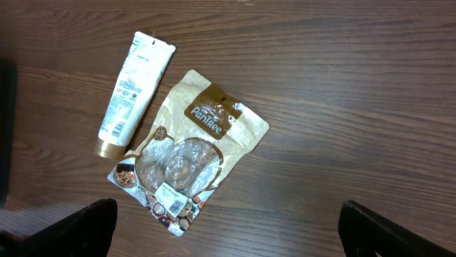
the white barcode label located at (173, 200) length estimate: 4.9cm
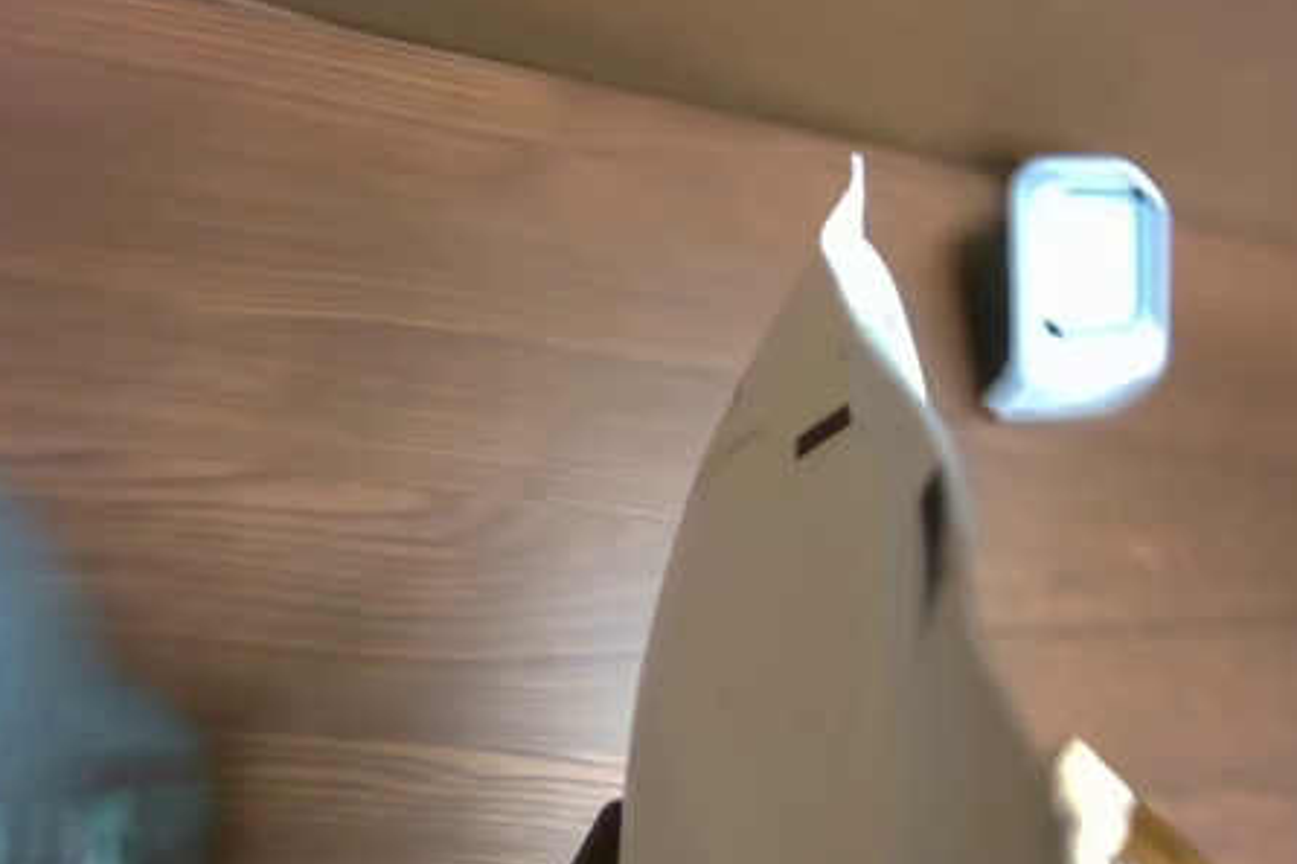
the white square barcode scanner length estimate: 14.7cm
